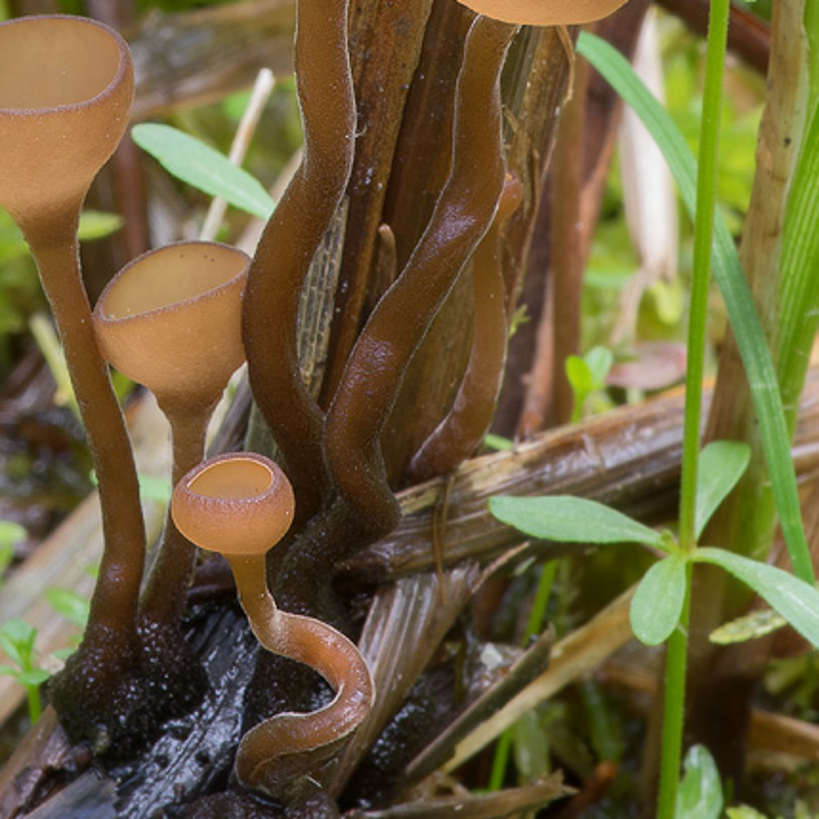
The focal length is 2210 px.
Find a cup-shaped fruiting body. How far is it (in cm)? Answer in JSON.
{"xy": [245, 539], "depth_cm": 7.1}
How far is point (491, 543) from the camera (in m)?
0.089
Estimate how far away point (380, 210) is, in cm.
8.5
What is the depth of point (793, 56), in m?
0.084
